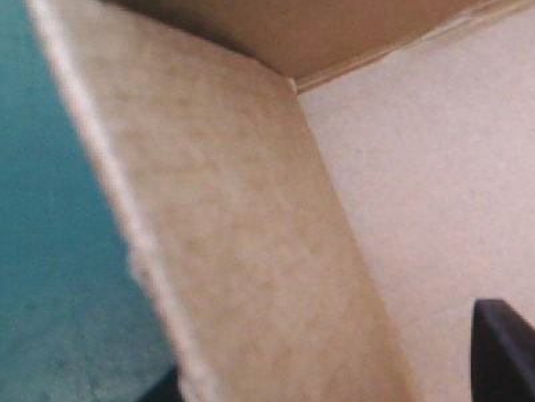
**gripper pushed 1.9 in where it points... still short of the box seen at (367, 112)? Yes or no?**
yes

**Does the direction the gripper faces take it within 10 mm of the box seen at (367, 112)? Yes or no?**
no

